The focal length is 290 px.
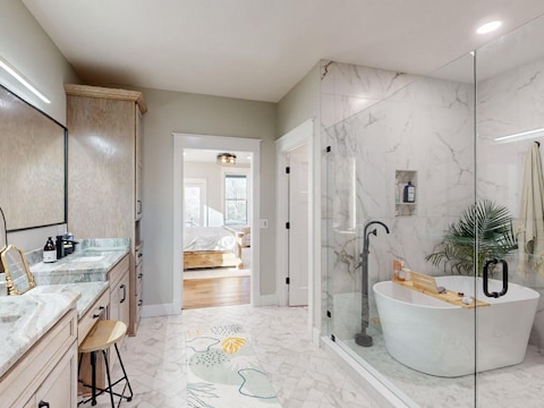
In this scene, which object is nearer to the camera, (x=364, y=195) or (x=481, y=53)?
(x=481, y=53)

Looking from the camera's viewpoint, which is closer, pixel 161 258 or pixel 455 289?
pixel 455 289

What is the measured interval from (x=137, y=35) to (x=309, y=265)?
8.53 feet

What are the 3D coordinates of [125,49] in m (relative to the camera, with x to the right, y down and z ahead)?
(-1.32, -1.38, 2.47)

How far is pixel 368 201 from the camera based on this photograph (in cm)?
283

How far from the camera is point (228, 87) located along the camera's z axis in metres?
3.34

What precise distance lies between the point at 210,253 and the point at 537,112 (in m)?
4.75

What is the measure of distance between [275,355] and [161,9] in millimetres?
2920

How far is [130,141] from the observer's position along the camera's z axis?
9.24 ft

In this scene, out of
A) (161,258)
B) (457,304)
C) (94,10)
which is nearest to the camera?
(94,10)

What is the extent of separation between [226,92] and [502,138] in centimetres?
269

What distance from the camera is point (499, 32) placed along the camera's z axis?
245cm

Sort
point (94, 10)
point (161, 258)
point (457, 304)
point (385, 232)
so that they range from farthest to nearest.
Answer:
1. point (161, 258)
2. point (385, 232)
3. point (457, 304)
4. point (94, 10)

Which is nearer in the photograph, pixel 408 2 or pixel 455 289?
pixel 408 2

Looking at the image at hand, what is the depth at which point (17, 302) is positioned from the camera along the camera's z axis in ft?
4.13

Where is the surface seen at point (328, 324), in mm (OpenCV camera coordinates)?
(524, 1159, 2820)

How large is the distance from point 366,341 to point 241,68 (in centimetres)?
283

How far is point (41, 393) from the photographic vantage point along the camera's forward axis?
102cm

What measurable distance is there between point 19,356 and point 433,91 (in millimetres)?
3508

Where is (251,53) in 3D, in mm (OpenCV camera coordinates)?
(-203, -1368, 2621)

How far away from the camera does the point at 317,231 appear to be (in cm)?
289

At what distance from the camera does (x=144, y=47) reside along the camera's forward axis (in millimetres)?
2444

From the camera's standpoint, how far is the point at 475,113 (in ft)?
7.47
